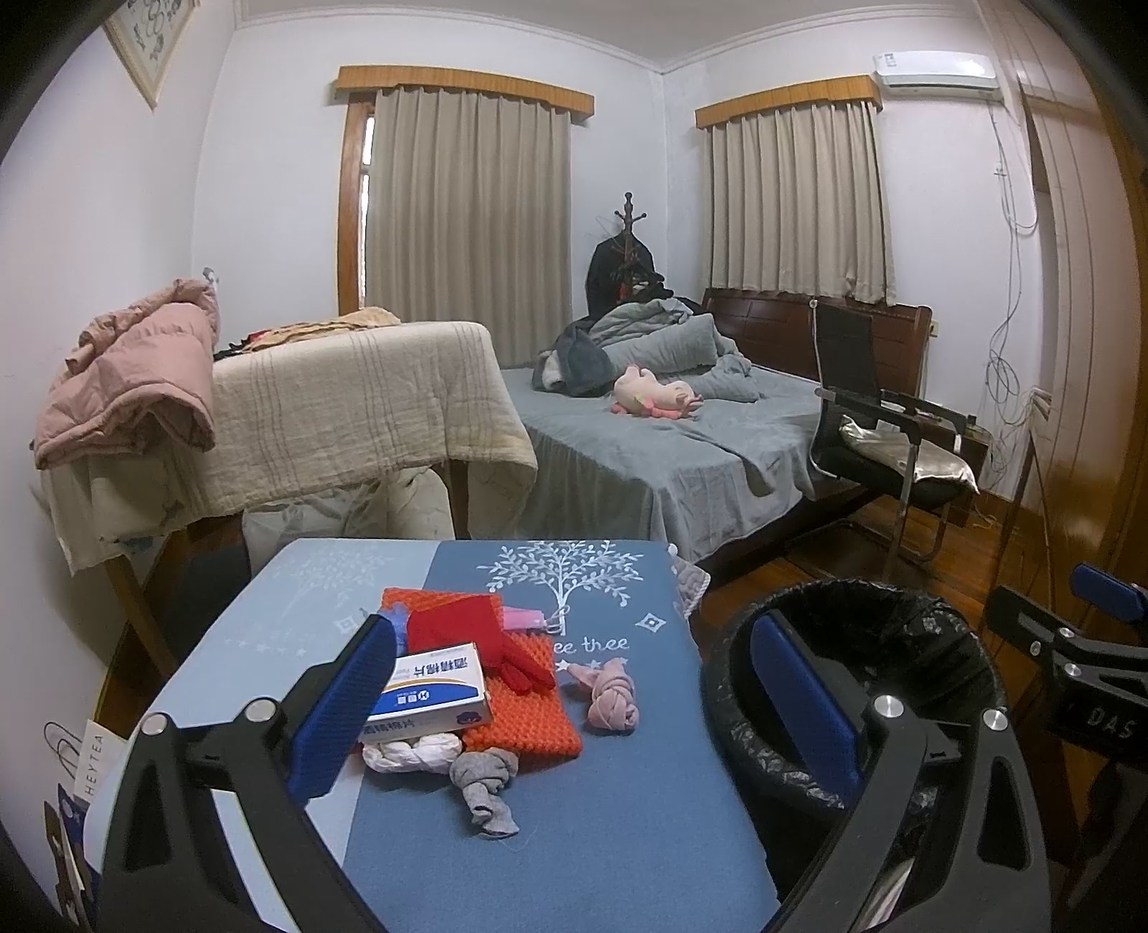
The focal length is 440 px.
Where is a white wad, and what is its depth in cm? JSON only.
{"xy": [410, 752], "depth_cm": 25.4}
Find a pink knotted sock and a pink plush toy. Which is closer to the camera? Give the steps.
Pink knotted sock: pixel (609, 701), depth ≈ 32.7 cm
Pink plush toy: pixel (653, 394), depth ≈ 141.6 cm
Depths: 32.7 < 141.6
Closer to the camera: pink knotted sock
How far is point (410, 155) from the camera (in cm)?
200.8
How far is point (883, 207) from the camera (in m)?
1.691
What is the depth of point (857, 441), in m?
1.233
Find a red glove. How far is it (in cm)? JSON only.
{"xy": [488, 637], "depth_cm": 35.0}
